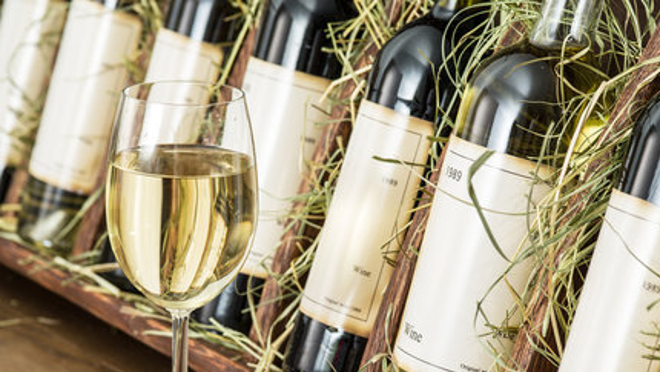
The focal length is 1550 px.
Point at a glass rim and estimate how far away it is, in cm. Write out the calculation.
Position in the image: (171, 82)
Endpoints: (122, 91), (244, 94)
Span in pixels = √((244 − 122)² + (94 − 91)²) = 122 px
True span ≈ 6.1 cm
Depth = focal length × true span ÷ span in pixels = 1550 × 6.1 ÷ 122 = 77.5 cm
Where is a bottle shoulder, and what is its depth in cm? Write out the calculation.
Position in the image: (410, 69)
Endpoints: (396, 109), (429, 17)
Span in pixels = √((429 − 396)² + (109 − 17)²) = 98 px
True span ≈ 5.1 cm
Depth = focal length × true span ÷ span in pixels = 1550 × 5.1 ÷ 98 = 80.7 cm
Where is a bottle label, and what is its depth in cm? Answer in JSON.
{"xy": [622, 329], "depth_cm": 70.5}
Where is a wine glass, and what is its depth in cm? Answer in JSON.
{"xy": [181, 257], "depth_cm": 73.3}
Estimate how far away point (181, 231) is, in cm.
72.7
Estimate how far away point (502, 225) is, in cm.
74.9
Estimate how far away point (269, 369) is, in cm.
86.6
